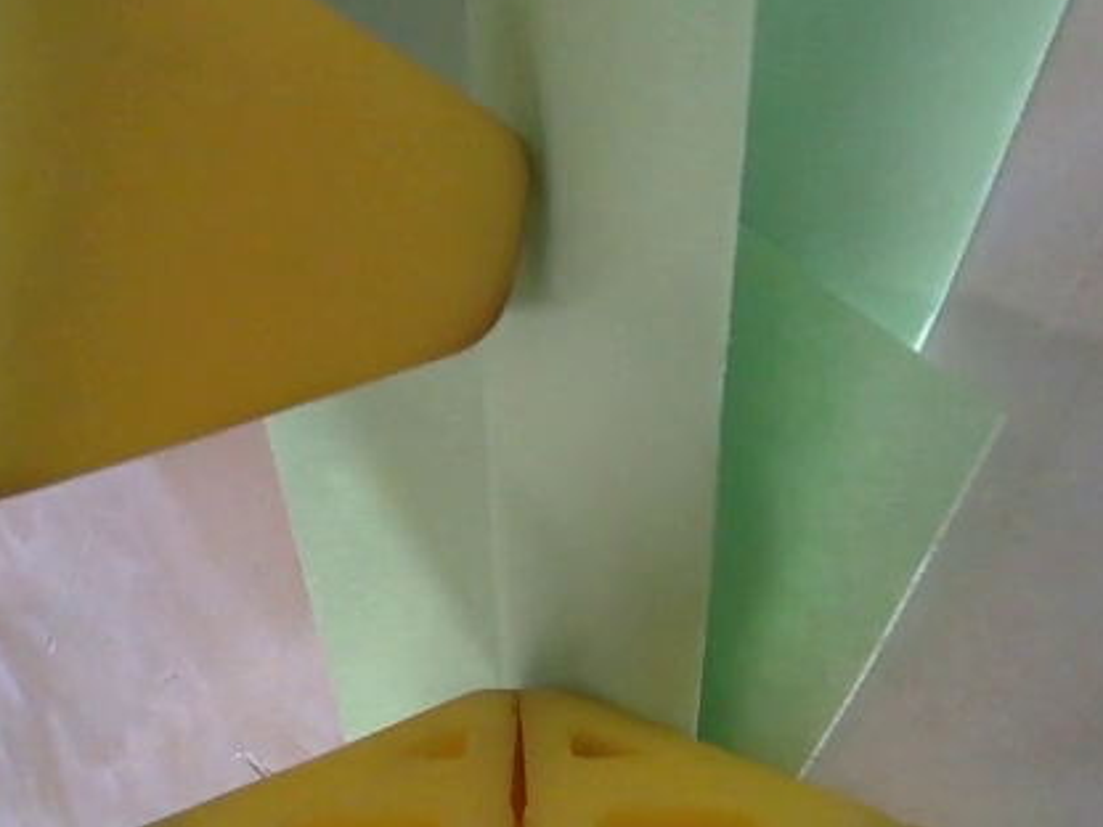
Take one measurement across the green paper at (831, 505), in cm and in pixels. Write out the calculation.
Actual size ≈ 1.6 cm
Endpoints: (722, 496), (946, 516)
Size in the image = √((946 − 722)² + (516 − 496)²) = 225 px
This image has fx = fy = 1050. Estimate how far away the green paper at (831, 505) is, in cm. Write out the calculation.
Distance = focal length × actual size ÷ size in the image = 1050 × 1.6 ÷ 225 = 7.5 cm
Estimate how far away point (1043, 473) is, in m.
0.070
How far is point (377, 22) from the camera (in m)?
0.110
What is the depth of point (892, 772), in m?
0.076
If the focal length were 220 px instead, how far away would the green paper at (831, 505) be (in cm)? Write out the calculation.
Distance = focal length × actual size ÷ size in the image = 220 × 1.6 ÷ 225 = 1.6 cm
